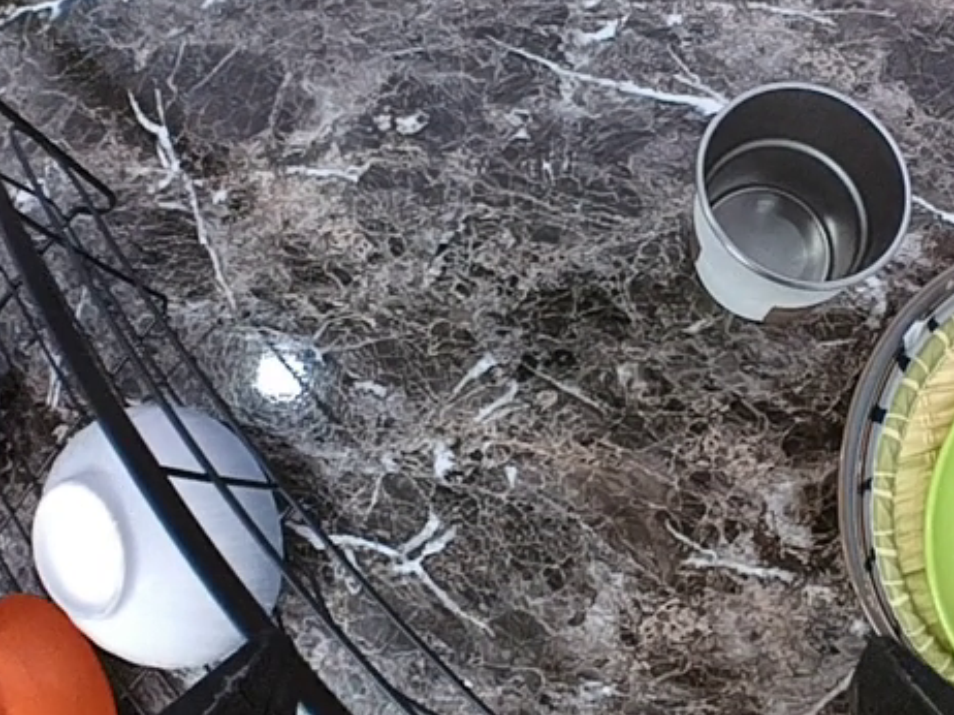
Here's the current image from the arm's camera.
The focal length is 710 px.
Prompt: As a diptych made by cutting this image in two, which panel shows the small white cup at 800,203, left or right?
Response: Right.

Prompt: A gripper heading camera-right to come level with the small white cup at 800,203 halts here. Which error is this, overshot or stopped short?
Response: Stopped short.

